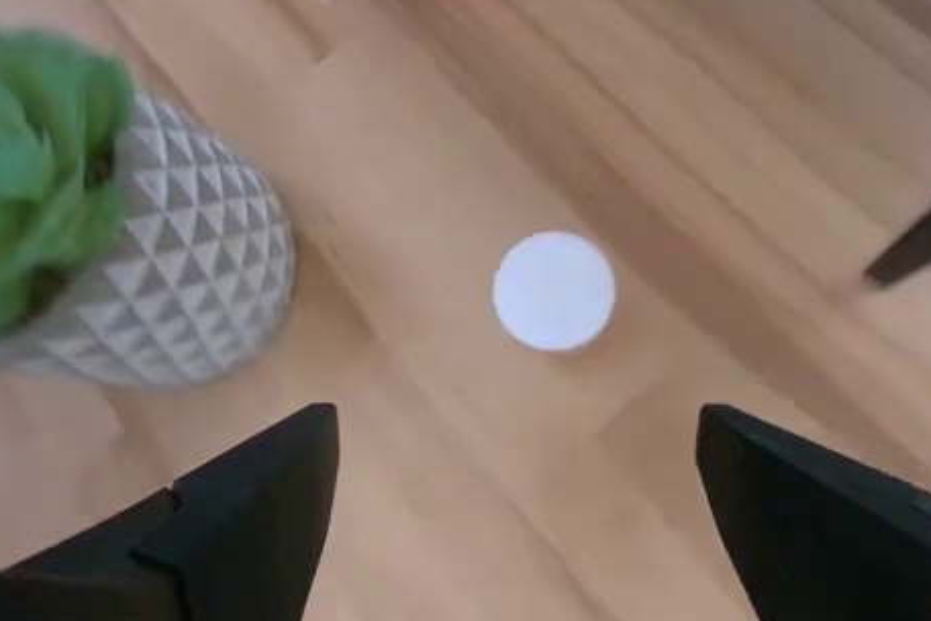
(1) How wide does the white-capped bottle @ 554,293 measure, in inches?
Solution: approximately 1.8 inches
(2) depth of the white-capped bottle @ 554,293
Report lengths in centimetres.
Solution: approximately 24.5 centimetres
